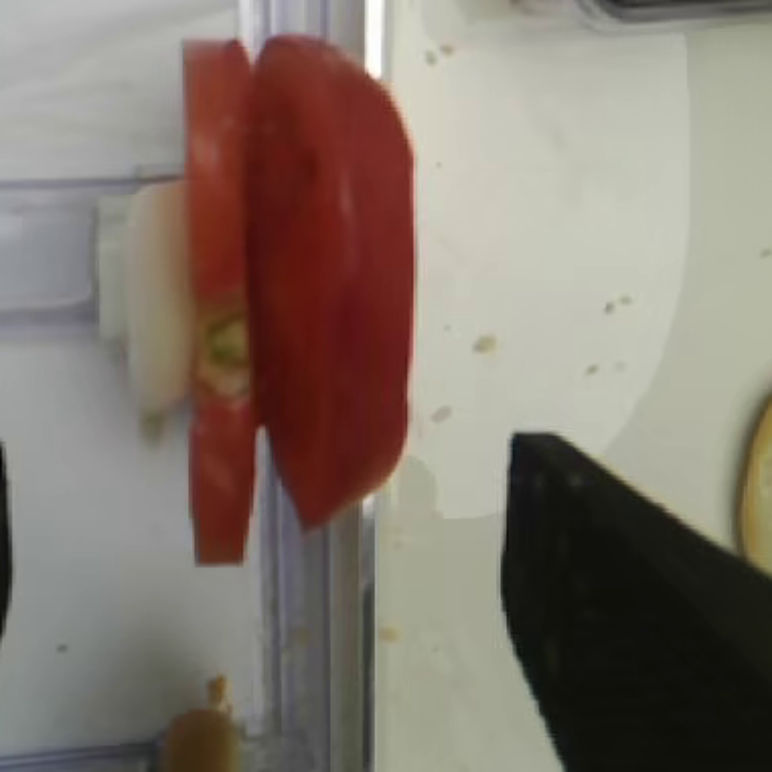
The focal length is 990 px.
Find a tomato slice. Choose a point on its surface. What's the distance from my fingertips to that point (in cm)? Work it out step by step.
Where the fingertips would meet: at (260, 505), depth ≈ 12.1 cm
Tomato slice: at (327, 177), depth ≈ 15.3 cm
Forward = object depth − fingertip depth = 15.3 − 12.1 = 3.2 cm
Right of the fingertips ≈ 1.1 cm
Down from the fingertips ≈ -4.3 cm
Total distance = √(forward² + right² + down²) = √(3.2² + 1.1² + (-4.3)²) = 5.5 cm
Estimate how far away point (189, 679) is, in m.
0.24
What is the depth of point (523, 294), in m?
0.23
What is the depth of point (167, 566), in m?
0.24
